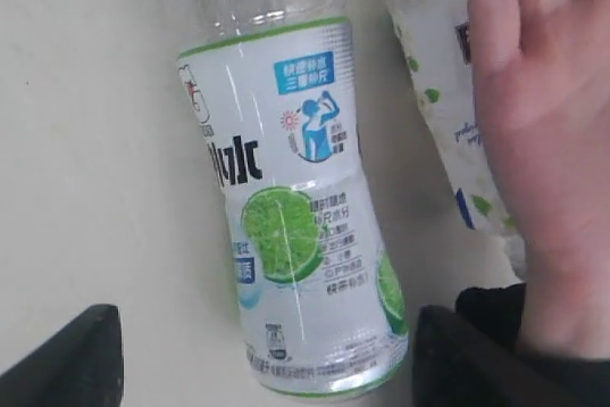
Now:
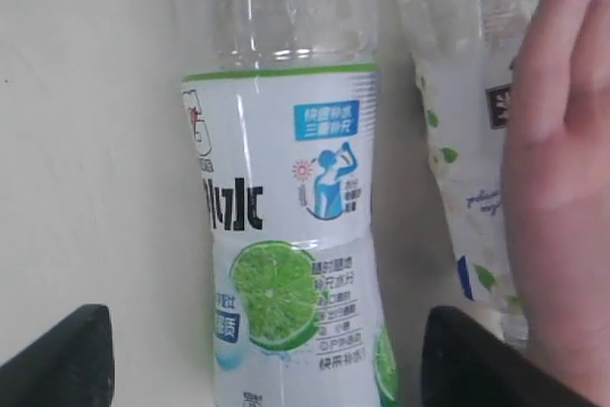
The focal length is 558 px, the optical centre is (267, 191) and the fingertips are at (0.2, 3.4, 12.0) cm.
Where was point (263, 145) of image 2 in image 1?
[252, 103]
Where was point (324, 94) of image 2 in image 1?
[299, 50]
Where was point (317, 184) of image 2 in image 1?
[305, 131]
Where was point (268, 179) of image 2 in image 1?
[261, 132]
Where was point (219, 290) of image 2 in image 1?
[234, 240]
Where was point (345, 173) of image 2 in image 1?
[329, 118]
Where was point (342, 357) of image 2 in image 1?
[347, 282]
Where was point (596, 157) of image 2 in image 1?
[554, 76]
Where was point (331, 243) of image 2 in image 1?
[324, 183]
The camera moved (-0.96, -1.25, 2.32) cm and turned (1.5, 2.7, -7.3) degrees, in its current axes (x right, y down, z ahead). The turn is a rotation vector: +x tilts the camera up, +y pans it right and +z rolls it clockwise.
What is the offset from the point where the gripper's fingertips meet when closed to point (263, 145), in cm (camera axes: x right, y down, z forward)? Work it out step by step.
Match in image 1: (252, 103)
Lens distortion: small
Without the rotation = (252, 103) rotated by (-1.5, -2.7, 7.3) degrees = (236, 115)
Parallax in y = 115 − 145 = -30 px
Pixels from centre = 115 − 191 = -76 px
Depth = (focal length × move down − pixels from centre × move ahead) / parallax = (558 × (-1.25) − (-76) × 2.32) / (-30) = (-697.5 − (-176.32)) / (-30) = -521.18 / (-30) = 17.4 cm
Right of the camera = (x − centre x) × depth / focal length = (263 − 267) × 17.4 / 558 = -0.1 cm
Down from the camera = (y − centre y) × depth / focal length = (145 − 191) × 17.4 / 558 = -1.4 cm
Offset = (right, down, depth) − fingertips = (-0.1, -1.4, 17.4) − (0.2, 3.4, 12.0) = (-0.3, -4.8, 5.4) cm
Between the fingers? no
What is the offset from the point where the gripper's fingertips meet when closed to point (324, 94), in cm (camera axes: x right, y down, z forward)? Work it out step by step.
Match in image 1: (299, 50)
Lens distortion: small
Without the rotation = (299, 50) rotated by (-1.5, -2.7, 7.3) degrees = (289, 69)
Parallax in x = 289 − 324 = -35 px
Pixels from centre = 289 − 267 = 22 px
Depth = (focal length × move right − pixels from centre × move ahead) / parallax = (558 × (-0.96) − 22 × 2.32) / (-35) = (-535.68 − 51.04) / (-35) = -586.72 / (-35) = 16.8 cm
Right of the camera = (x − centre x) × depth / focal length = (324 − 267) × 16.8 / 558 = 1.7 cm
Down from the camera = (y − centre y) × depth / focal length = (94 − 191) × 16.8 / 558 = -2.9 cm
Offset = (right, down, depth) − fingertips = (1.7, -2.9, 16.8) − (0.2, 3.4, 12.0) = (1.5, -6.3, 4.8) cm
Between the fingers? no
